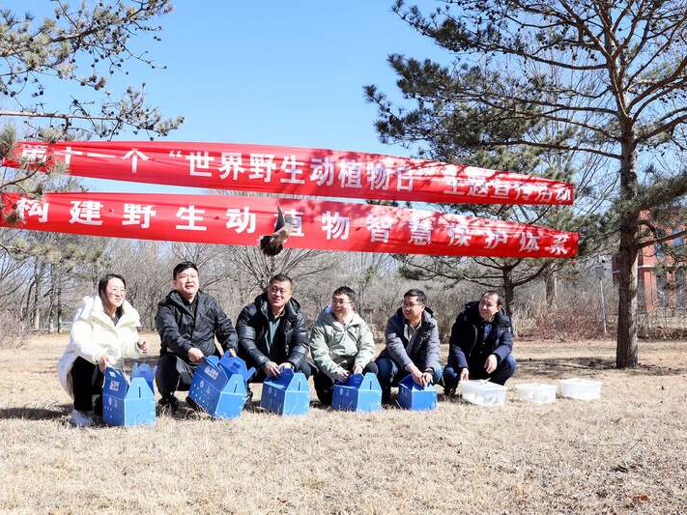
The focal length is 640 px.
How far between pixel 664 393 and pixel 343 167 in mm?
3810

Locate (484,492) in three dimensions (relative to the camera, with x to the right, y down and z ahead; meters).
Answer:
(0.63, 1.04, 2.85)

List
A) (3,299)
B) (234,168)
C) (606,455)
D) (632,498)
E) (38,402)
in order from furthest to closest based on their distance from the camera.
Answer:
(3,299)
(234,168)
(38,402)
(606,455)
(632,498)

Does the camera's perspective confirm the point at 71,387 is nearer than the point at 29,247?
Yes

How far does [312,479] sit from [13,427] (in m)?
2.20

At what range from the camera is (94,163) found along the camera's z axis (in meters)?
6.14

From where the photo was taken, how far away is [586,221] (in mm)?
8288

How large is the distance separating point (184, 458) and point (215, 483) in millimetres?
462

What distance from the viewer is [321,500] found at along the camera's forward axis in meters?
2.73

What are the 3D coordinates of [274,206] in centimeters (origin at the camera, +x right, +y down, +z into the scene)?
(-71, -53, 656)

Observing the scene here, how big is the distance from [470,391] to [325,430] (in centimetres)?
167

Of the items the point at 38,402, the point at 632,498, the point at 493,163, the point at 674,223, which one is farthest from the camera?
the point at 493,163

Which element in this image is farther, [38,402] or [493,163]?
[493,163]

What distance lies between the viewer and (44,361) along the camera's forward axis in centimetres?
1012

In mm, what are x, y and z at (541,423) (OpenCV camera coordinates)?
(1334, 1120, 4335)

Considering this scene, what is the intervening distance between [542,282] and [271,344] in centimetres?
1800

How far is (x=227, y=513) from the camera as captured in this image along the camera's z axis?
2.57m

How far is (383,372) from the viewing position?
17.2 feet

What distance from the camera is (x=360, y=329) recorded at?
5.21m

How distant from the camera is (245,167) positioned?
6552mm

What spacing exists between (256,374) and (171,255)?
905 inches

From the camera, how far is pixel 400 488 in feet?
9.44

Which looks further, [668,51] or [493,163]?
[493,163]
